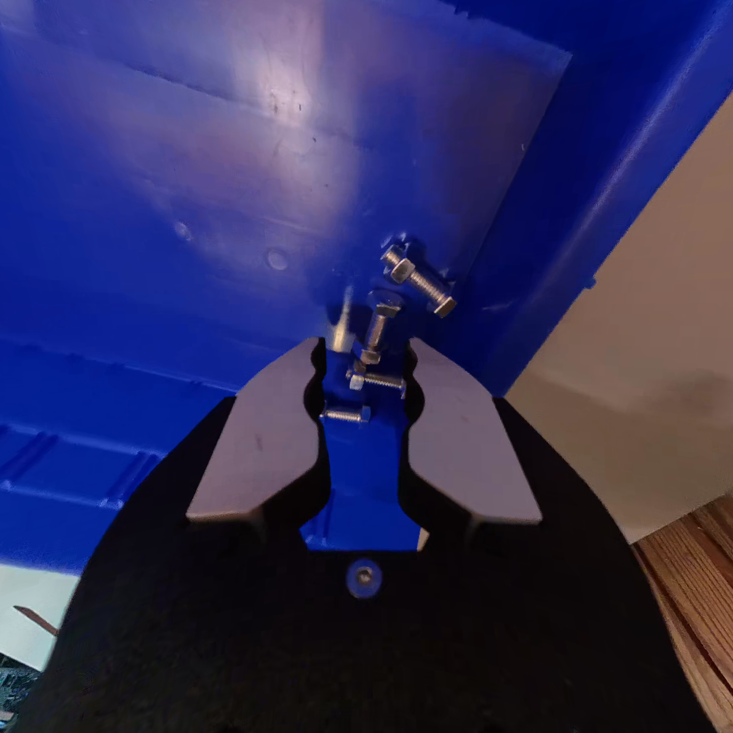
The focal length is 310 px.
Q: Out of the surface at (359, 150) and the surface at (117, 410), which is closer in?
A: The surface at (359, 150) is nearer.
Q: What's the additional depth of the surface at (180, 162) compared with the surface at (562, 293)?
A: Looks like 2.6 cm.
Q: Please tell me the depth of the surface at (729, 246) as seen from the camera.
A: Approximately 13.0 cm.
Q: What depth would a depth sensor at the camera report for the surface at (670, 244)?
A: That's 13.1 cm.
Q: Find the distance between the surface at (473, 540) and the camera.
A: 6.4 cm, roughly.
